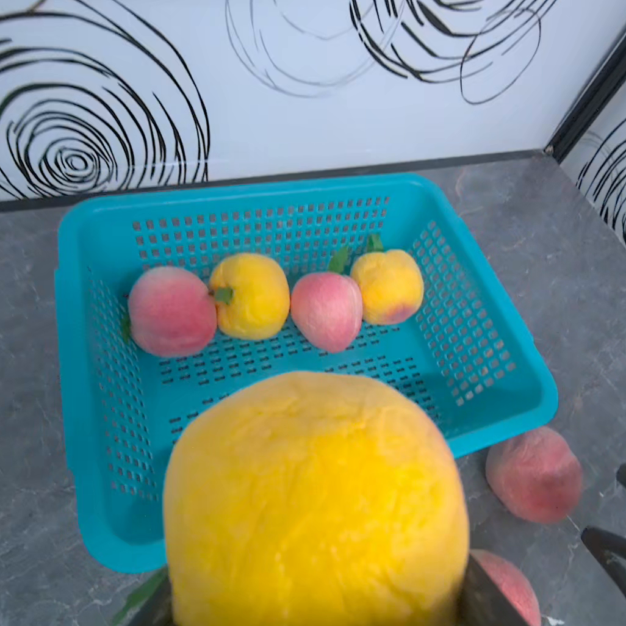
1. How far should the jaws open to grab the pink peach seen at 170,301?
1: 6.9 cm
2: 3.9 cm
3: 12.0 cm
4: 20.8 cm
1
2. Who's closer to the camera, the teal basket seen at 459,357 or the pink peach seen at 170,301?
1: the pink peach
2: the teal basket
1
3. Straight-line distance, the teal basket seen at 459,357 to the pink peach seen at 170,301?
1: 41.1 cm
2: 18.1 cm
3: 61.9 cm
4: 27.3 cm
4
